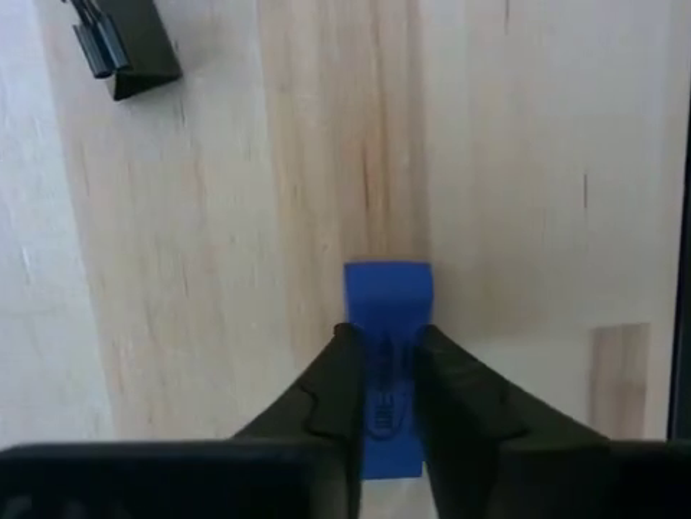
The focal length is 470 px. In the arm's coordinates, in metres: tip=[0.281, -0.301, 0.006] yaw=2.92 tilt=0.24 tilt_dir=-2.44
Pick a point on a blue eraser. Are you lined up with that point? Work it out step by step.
Blue eraser: at (387, 312)
Where the gripper would land: (389, 345)
Offset right in the image: about -0.004 m
Offset up in the image: about 0.011 m
Image right, in the arm's axes = (cos(yaw), sin(yaw)) = (cos(2.92), sin(2.92)) = (-0.976, 0.220)
Image up, in the arm's axes = (-sin(yaw), cos(yaw)) = (-0.220, -0.976)
Move = offset right * image right + offset up * image up = -0.004 * (-0.976, 0.220) + 0.011 * (-0.220, -0.976) = (0.001, -0.012) m
Target = tip + move = (0.281, -0.301) + (0.001, -0.012) = (0.282, -0.313) m
Length of the move = sqrt(0.001^2 + (-0.012)^2) = 0.012 m
Lined up (within 0.02 m)? 0.012 < 0.02, so yes
